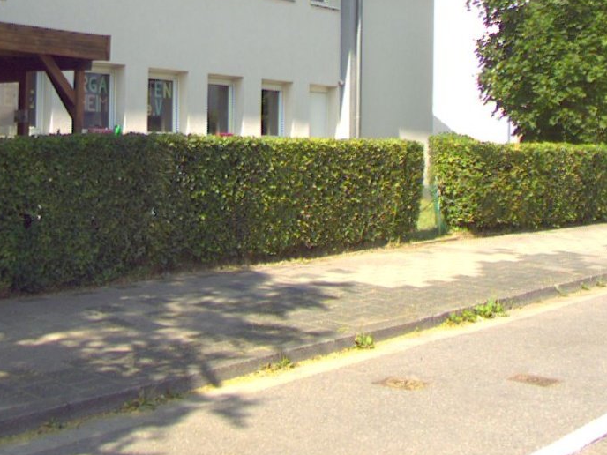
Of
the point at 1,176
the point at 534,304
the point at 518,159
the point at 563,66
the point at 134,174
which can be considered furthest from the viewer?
the point at 563,66

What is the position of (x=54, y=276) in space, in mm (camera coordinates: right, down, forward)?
(-2367, 474, 8210)

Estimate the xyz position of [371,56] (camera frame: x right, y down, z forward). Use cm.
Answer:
(154, -389, 2142)

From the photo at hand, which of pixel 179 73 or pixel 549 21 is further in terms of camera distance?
pixel 549 21

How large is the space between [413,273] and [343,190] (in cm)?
208

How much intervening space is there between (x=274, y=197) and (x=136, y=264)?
234 centimetres

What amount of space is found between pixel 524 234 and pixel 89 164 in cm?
897

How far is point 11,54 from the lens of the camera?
9888 mm

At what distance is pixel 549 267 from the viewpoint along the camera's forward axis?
11.7 metres

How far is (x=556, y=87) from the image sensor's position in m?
19.8

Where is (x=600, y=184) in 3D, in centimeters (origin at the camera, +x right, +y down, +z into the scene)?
(548, -85, 1858)

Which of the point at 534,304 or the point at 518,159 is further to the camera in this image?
the point at 518,159

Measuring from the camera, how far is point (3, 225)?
7.65 m

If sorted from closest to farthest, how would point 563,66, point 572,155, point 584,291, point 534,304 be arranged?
1. point 534,304
2. point 584,291
3. point 572,155
4. point 563,66

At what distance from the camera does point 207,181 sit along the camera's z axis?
10.0 m

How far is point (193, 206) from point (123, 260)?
1.21 meters

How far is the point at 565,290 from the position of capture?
10.7m

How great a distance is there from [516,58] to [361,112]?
338cm

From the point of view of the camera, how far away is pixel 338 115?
2060cm

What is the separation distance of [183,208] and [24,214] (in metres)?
2.34

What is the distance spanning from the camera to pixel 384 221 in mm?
13024

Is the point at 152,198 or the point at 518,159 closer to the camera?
the point at 152,198

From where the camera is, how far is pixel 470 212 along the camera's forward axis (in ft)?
49.4
